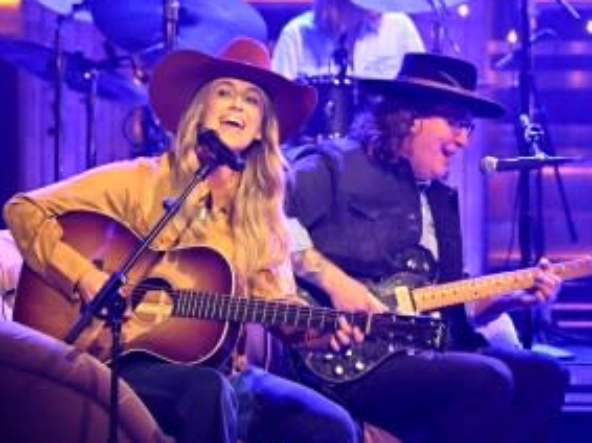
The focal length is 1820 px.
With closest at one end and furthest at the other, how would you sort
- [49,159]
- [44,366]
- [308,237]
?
[44,366]
[308,237]
[49,159]

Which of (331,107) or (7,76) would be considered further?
(7,76)

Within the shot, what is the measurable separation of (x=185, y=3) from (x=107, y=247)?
8.03ft

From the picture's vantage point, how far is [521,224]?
6792 mm

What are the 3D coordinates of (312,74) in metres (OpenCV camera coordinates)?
(0.07, -0.61, 7.58)

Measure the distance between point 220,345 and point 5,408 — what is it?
601 mm

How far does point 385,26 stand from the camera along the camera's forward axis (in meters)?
7.99

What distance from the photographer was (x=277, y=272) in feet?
17.1

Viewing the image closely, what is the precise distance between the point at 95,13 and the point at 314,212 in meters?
2.04

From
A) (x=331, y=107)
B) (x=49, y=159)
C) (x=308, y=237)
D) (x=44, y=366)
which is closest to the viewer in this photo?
(x=44, y=366)

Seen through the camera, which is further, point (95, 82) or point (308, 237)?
point (95, 82)

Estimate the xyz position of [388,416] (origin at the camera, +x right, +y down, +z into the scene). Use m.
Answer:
(0.28, 0.59, 5.49)

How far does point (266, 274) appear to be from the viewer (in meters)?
5.17

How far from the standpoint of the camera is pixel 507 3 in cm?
887

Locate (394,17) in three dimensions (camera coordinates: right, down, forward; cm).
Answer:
(44, -90, 807)

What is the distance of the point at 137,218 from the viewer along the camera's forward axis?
511cm

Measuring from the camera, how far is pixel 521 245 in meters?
6.82

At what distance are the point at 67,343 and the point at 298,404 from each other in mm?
661

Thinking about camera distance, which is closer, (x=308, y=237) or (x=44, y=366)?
(x=44, y=366)

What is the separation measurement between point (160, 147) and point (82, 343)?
2859 mm

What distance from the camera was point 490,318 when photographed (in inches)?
228

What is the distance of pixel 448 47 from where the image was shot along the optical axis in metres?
8.72

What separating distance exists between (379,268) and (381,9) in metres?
2.15
